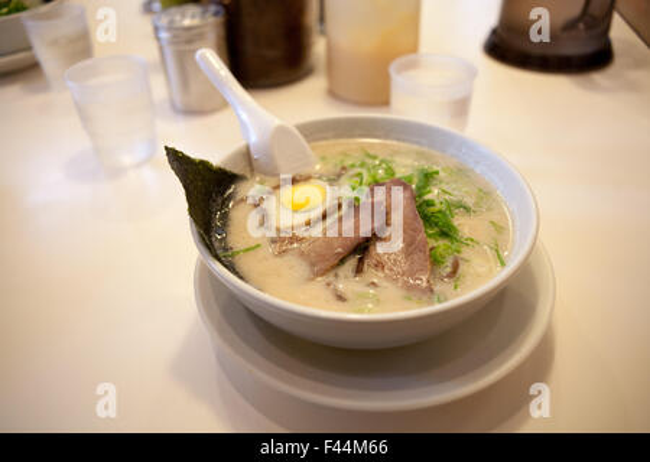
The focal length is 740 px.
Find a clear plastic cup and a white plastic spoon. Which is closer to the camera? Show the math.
Clear plastic cup: at (114, 107), depth ≈ 63.9 cm
White plastic spoon: at (259, 124), depth ≈ 51.3 cm
Depths: 51.3 < 63.9
Closer to the camera: white plastic spoon
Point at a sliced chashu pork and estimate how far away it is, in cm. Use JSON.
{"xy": [384, 263], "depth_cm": 43.4}
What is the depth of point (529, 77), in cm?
77.3
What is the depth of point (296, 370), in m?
0.40
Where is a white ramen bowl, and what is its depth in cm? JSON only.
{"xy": [405, 318], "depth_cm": 36.4}
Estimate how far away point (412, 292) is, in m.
0.42
